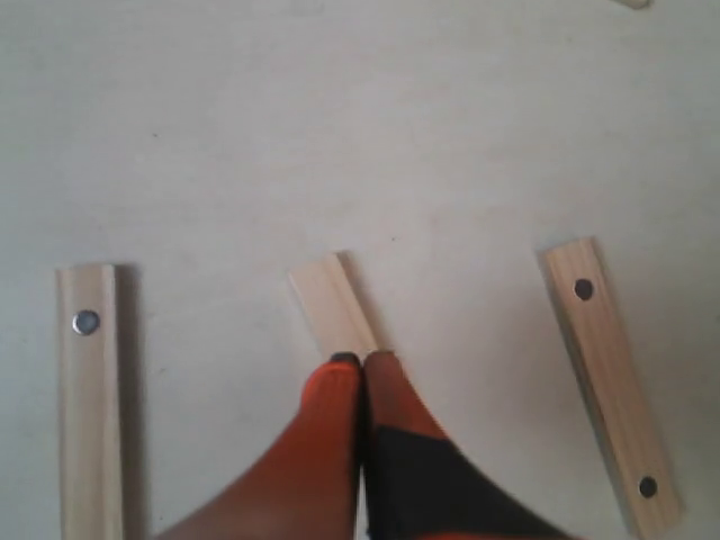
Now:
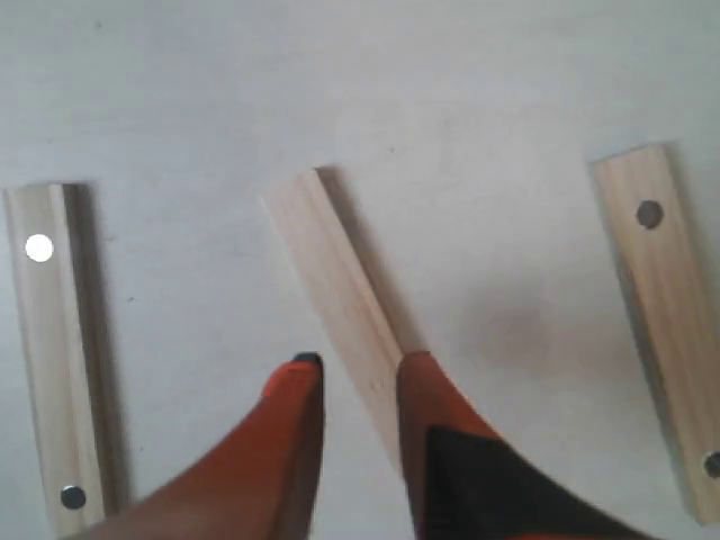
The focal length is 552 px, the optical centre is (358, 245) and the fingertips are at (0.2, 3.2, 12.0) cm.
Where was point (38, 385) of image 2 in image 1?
[71, 457]
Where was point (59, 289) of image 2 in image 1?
[101, 361]
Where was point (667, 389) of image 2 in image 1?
[607, 427]
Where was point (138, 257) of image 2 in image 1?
[174, 330]
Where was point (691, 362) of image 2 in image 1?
[622, 404]
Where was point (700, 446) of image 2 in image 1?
[635, 473]
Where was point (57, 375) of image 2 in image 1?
[91, 445]
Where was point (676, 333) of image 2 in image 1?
[610, 381]
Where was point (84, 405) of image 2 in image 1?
[115, 475]
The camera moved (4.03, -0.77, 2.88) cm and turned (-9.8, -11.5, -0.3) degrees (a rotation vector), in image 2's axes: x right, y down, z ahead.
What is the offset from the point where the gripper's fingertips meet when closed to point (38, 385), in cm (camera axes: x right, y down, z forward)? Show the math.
In image 1: (71, 457)
Lens distortion: small
Corrected for the turn = (71, 457) rotated by (9.8, 11.5, 0.3) degrees = (209, 342)
Parallax in x = 209 - 38 = 171 px
Pixels from centre = 209 - 358 = -149 px
Depth = (focal length * move right - pixels from centre * move ahead) / parallax = (552 * 4.03 - (-149) * 2.88) / 171 = (2224.56 - (-429.12)) / 171 = 2653.68 / 171 = 15.5 cm
Right of the camera ≈ -8.8 cm
Down from the camera ≈ 3.9 cm
Offset = (right, down, depth) - fingertips = (-8.8, 3.9, 15.5) - (0.2, 3.2, 12.0) = (-9.0, 0.7, 3.5) cm
Between the fingers? no
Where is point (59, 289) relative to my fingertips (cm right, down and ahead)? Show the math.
In image 1: (101, 361)
Lens distortion: small
Corrected for the turn = (101, 361) rotated by (9.8, 11.5, 0.3) degrees = (229, 259)
Parallax in x = 229 - 59 = 170 px
Pixels from centre = 229 - 358 = -129 px
Depth = (focal length * move right - pixels from centre * move ahead) / parallax = (552 * 4.03 - (-129) * 2.88) / 170 = (2224.56 - (-371.52)) / 170 = 2596.08 / 170 = 15.3 cm
Right of the camera = (x - centre x) * depth / focal length = (59 - 358) * 15.3 / 552 = -8.3 cm
Down from the camera = (y - centre y) * depth / focal length = (289 - 245) * 15.3 / 552 = 1.2 cm
Offset = (right, down, depth) - fingertips = (-8.3, 1.2, 15.3) - (0.2, 3.2, 12.0) = (-8.5, -2.0, 3.3) cm
Between the fingers? no
